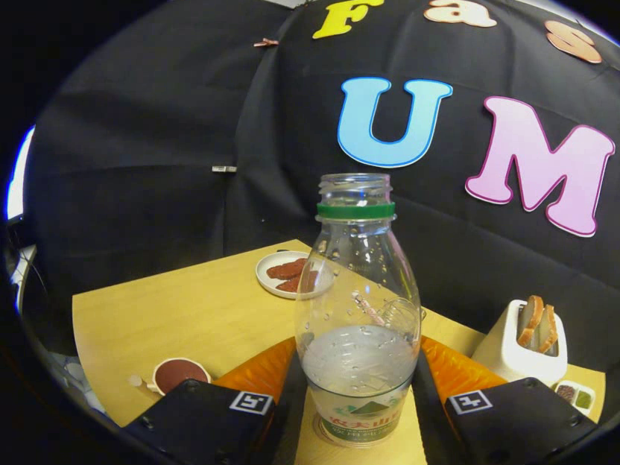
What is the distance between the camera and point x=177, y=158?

About 866 millimetres.

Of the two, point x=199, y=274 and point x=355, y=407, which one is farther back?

Point x=199, y=274.

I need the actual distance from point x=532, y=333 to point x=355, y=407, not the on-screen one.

About 301 millimetres.

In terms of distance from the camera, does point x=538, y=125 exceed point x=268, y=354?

Yes.

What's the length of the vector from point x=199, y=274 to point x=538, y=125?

About 935 millimetres.

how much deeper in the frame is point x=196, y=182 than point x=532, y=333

About 762 millimetres.

